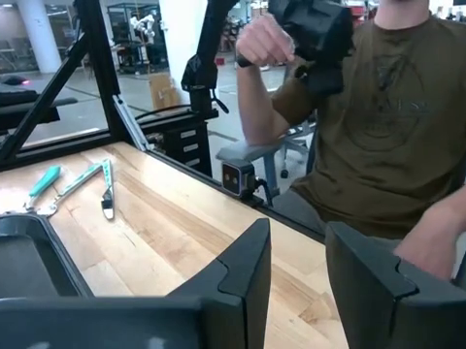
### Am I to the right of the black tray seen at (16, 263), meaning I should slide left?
Yes.

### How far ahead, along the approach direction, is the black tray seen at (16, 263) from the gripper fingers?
Roughly 19.2 cm.

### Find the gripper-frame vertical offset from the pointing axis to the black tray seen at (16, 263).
15.0 cm down.

